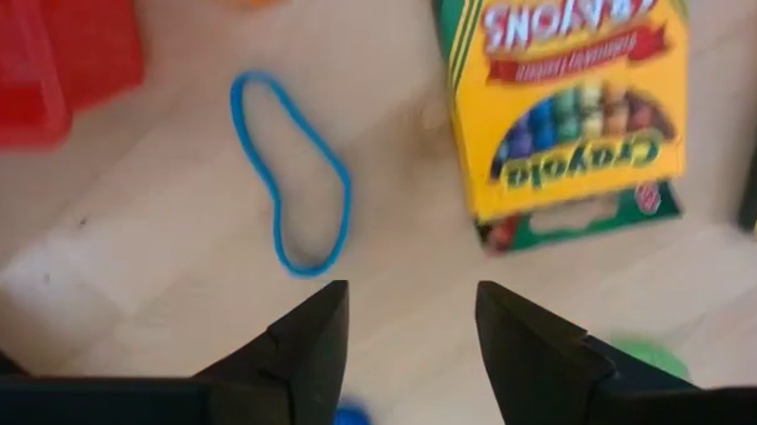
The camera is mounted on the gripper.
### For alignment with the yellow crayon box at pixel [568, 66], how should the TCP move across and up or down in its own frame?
It's 2.0 in to the right and 2.4 in up in the gripper's frame.

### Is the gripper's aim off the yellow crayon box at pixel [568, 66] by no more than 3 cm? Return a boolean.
false

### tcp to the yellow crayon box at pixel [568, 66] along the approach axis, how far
Estimated 1.5 in.

